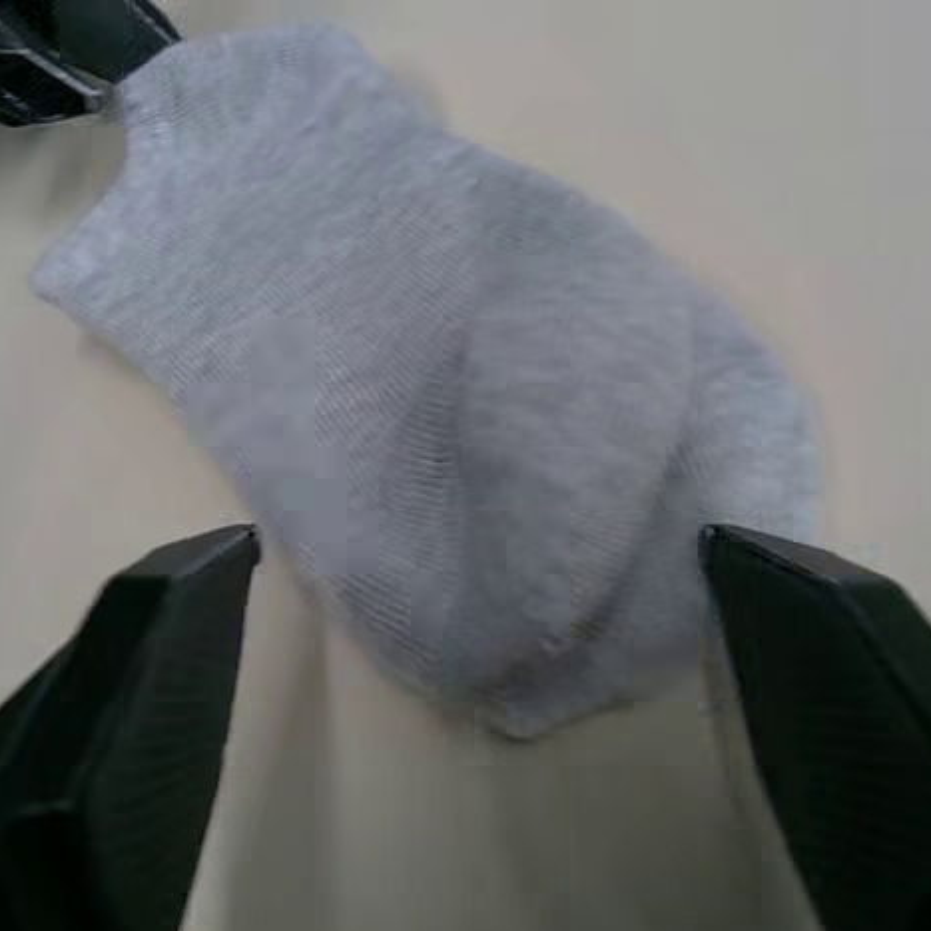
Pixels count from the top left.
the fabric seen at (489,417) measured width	7.7 cm
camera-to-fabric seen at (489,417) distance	10.8 cm
